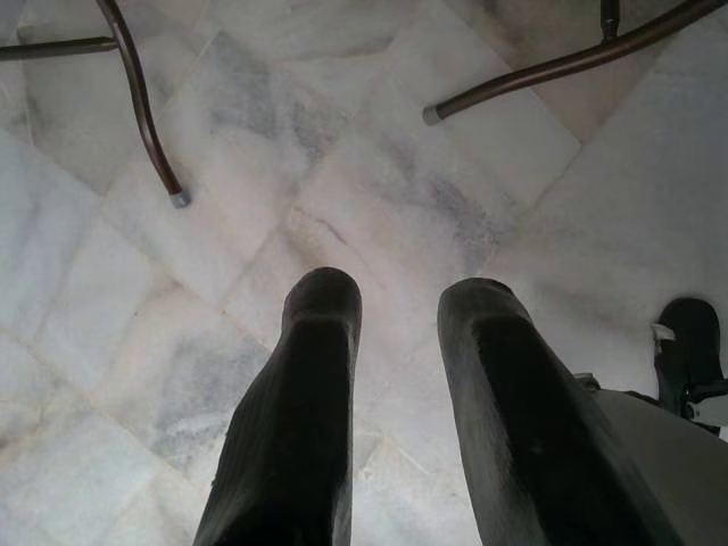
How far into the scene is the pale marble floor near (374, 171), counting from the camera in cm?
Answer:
68 centimetres
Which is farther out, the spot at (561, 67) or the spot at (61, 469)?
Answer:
the spot at (61, 469)
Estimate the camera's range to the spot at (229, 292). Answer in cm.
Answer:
71 centimetres
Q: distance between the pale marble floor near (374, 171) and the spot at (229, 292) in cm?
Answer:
29 centimetres
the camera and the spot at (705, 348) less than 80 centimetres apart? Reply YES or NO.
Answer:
YES
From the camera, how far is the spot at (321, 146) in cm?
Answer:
69 centimetres
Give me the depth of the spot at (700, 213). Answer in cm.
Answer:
60 centimetres
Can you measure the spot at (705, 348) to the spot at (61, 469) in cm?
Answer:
98 centimetres
